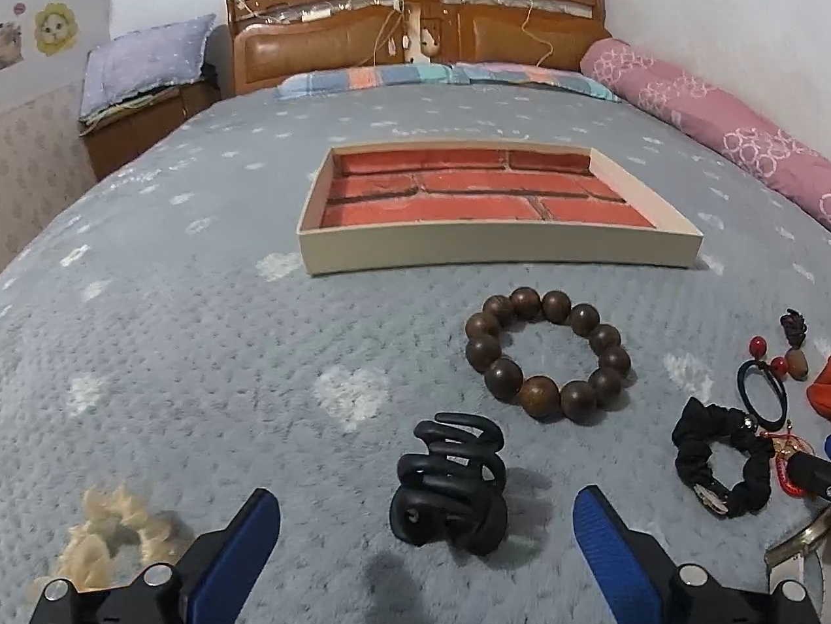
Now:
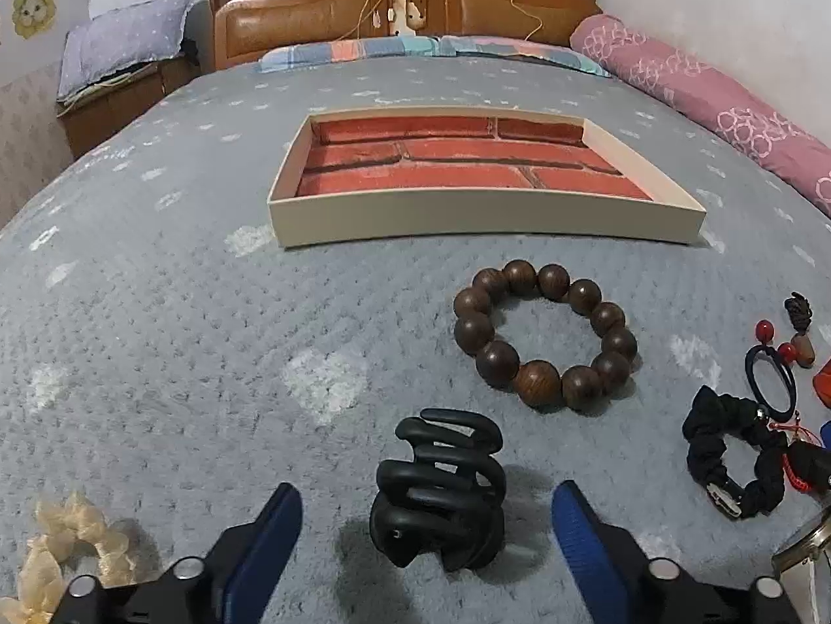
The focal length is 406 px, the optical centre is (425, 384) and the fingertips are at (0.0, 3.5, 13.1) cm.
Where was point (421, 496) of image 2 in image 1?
[434, 482]
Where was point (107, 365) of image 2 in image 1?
[147, 375]
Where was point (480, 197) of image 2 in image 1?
[491, 229]
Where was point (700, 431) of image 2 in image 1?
[687, 437]
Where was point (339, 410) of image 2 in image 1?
[363, 419]
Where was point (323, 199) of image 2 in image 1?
[346, 231]
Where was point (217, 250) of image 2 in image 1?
[248, 274]
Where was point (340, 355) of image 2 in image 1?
[365, 371]
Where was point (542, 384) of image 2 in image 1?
[542, 396]
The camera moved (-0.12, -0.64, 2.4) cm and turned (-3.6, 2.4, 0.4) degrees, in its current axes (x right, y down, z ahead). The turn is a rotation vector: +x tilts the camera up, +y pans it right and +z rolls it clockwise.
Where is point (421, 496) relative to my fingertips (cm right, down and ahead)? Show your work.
Match in image 1: (434, 482)
Lens distortion: small
Without the rotation = (434, 482) rotated by (3.6, -2.4, -0.4) degrees = (418, 455)
Parallax in y = 455 − 496 = -41 px
Pixels from centre = 455 − 384 = 71 px
Depth = (focal length × move down − pixels from centre × move ahead) ÷ parallax = (406 × (-0.64) − 71 × 2.4) ÷ (-41) = (-259.84 − 170.4) ÷ (-41) = -430.24 ÷ (-41) = 10.5 cm
Right of the camera = (x − centre x) × depth ÷ focal length = (421 − 425) × 10.5 ÷ 406 = -0.1 cm
Down from the camera = (y − centre y) × depth ÷ focal length = (496 − 384) × 10.5 ÷ 406 = 2.9 cm
Offset = (right, down, depth) − fingertips = (-0.1, 2.9, 10.5) − (0.0, 3.5, 13.1) = (-0.1, -0.6, -2.6) cm
Would closing now pinch that exact spot? maybe
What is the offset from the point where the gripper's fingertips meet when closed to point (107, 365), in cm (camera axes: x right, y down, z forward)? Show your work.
Match in image 1: (147, 375)
Lens distortion: too large to triangulate
Depth by eye ≈ 18.0 cm
Right of the camera ≈ -18.3 cm
Down from the camera ≈ -1.1 cm
Offset = (right, down, depth) − fingertips = (-18.3, -1.1, 18.0) − (0.0, 3.5, 13.1) = (-18.3, -4.6, 4.9) cm
Would closing now pinch that exact spot? no
